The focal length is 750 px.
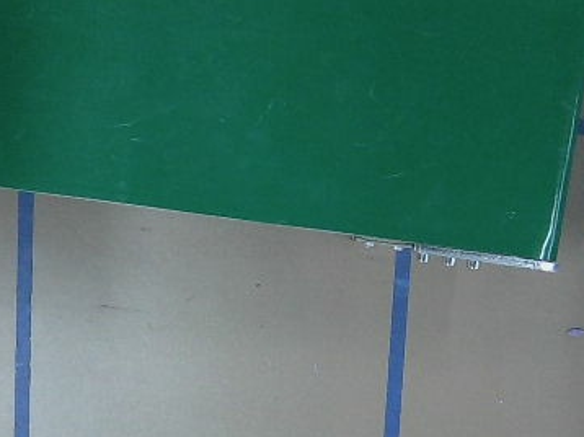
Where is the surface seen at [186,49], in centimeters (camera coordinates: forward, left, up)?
(41.8, 5.7, 9.1)

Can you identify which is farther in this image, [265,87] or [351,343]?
[351,343]

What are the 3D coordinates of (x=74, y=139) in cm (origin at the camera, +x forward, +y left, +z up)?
(41.9, 11.9, 4.3)

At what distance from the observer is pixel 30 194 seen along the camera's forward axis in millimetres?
491

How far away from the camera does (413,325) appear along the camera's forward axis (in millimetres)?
485

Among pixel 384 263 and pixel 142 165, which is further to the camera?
pixel 384 263

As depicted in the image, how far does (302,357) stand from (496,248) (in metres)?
0.150

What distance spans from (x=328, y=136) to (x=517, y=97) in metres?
0.104

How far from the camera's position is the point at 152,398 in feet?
1.612

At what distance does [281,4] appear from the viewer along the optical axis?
0.416 m

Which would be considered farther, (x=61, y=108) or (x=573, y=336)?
(x=573, y=336)

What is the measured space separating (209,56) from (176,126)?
42 millimetres

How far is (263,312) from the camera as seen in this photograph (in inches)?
19.21

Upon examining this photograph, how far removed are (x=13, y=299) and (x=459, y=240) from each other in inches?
11.33

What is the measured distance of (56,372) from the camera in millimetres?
493

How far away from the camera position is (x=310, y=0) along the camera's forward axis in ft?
1.363

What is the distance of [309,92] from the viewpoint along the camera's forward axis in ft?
1.364

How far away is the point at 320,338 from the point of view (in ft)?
1.598

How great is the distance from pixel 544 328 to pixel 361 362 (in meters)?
0.121

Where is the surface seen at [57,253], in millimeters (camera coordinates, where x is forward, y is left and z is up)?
(491, 152, -23)

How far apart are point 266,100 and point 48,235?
0.179 metres
